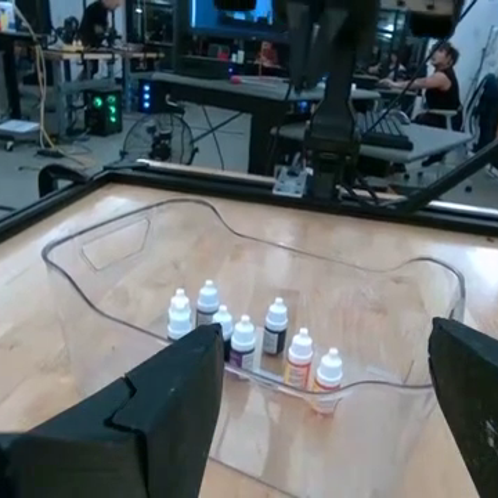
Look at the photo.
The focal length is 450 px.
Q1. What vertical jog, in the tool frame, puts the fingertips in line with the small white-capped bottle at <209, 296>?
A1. Down by 0.110m

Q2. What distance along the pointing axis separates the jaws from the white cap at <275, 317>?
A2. Roughly 0.238m

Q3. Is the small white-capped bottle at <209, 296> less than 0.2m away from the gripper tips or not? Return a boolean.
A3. False

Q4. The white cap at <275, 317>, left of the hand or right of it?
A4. Left

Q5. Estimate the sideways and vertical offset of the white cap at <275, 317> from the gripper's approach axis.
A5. Left by 0.016m, then down by 0.122m

